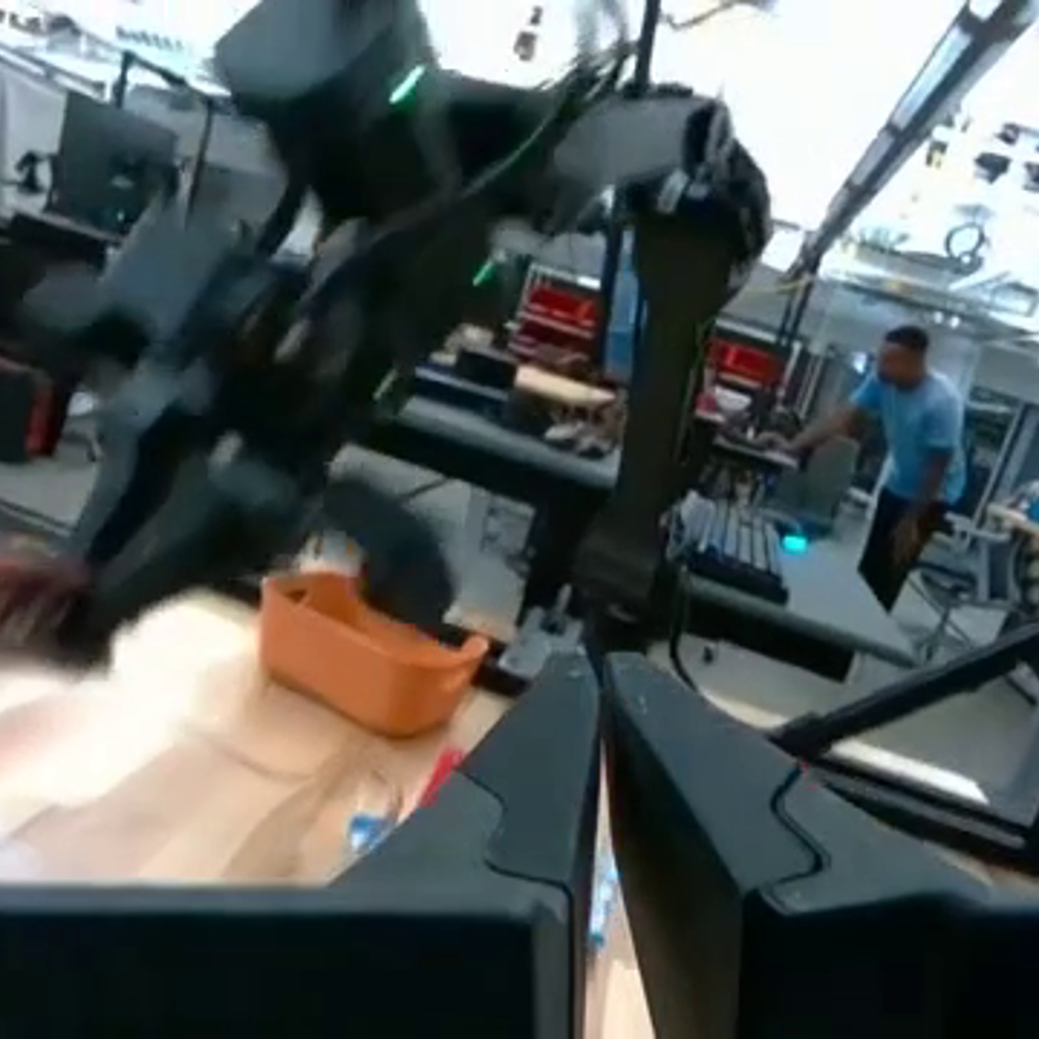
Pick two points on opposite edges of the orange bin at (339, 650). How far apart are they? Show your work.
Actual size ≈ 15.3 cm
Edge pixels: (261, 608), (463, 700)
Size in the image = √((463 − 261)² + (700 − 608)²) = 222 px
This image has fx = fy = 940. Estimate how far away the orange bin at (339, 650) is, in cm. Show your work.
Distance = focal length × actual size ÷ size in the image = 940 × 15.3 ÷ 222 = 64.8 cm
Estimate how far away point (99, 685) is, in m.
0.572
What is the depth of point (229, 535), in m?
0.312
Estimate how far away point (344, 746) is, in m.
0.587
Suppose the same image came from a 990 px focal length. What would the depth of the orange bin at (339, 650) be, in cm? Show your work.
Distance = focal length × actual size ÷ size in the image = 990 × 15.3 ÷ 222 = 68.2 cm
